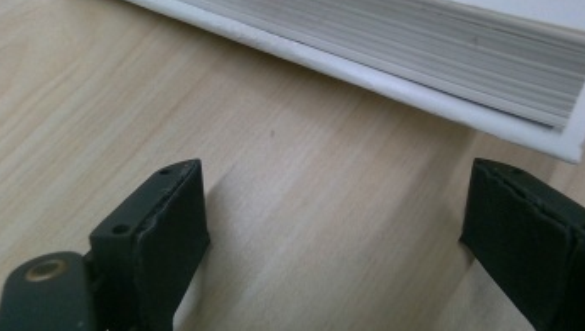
how much deeper in the frame is point (440, 143) than point (495, 206)
Report lengths in mm. Reply in plain English.
Answer:
That's about 37 mm.
Of the two, the page block seen at (414, 48) and point (160, 162), which is closest to the camera? Reply in plain English.
Answer:
The page block seen at (414, 48), by the look of it.
Compute the norm of the vector from the page block seen at (414, 48) to point (63, 143). Report lengths in mm. Reply in plain English.
Answer:
Roughly 108 mm.
Distance of point (480, 255) from the lens, in mm? Reply in plain English.
Answer:
Maybe 84 mm.
